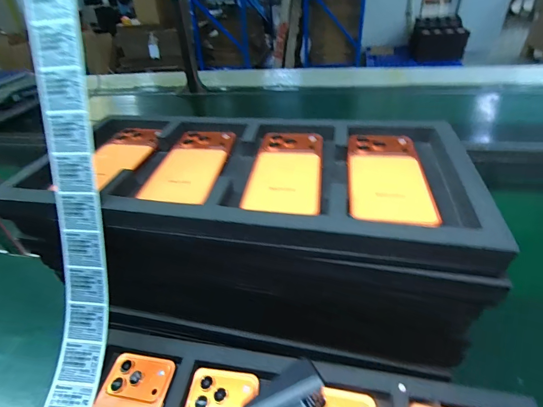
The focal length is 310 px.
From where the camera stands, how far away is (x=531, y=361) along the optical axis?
1.336 metres

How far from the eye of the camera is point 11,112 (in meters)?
1.234

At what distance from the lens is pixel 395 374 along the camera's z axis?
350mm

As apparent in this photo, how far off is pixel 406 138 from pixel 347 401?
0.302 metres

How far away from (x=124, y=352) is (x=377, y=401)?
29.7 centimetres

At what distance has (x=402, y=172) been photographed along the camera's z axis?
33.0cm

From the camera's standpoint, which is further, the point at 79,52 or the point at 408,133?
the point at 408,133

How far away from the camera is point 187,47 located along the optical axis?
3.975 ft

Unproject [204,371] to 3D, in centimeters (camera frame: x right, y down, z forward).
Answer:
(-7.7, 19.4, 36.0)

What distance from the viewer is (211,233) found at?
0.898 feet

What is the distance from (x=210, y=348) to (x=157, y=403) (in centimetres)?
7.7

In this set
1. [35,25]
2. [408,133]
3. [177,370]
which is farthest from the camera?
[408,133]

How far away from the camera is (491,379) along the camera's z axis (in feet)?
4.360

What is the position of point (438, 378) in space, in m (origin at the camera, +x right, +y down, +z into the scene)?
(0.179, 0.188, 0.343)

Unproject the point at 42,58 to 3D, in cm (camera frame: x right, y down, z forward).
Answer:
(-20.1, -12.8, 26.7)

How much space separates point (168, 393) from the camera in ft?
1.130

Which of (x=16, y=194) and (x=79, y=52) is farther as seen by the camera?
(x=16, y=194)

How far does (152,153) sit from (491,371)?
160.6cm

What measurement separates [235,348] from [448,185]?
30.5 centimetres

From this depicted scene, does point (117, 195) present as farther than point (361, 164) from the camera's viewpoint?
No

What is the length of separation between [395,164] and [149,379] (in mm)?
367

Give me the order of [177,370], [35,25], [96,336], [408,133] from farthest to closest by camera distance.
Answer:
[408,133] > [177,370] > [96,336] > [35,25]

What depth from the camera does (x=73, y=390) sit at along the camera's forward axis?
28.7 cm
